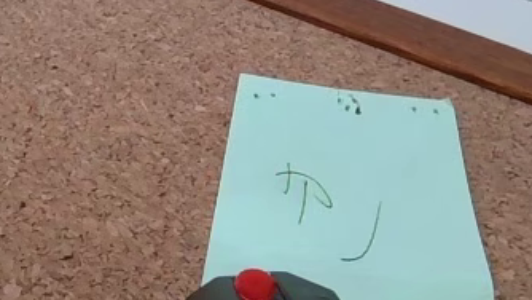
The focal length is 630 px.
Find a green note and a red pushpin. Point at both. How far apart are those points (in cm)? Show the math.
Green note: at (344, 192), depth: about 12.8 cm
Red pushpin: at (255, 286), depth: about 9.7 cm
Difference across the image: about 2.7 cm
Depth difference = 12.8 - 9.7 = 3.1 cm
Total distance = sqrt(difference across the image^2 + depth difference^2) = sqrt(2.7^2 + 3.1^2) = 4.1 cm
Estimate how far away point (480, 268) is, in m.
0.12
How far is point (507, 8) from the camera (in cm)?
20.0
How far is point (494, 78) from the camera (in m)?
0.15
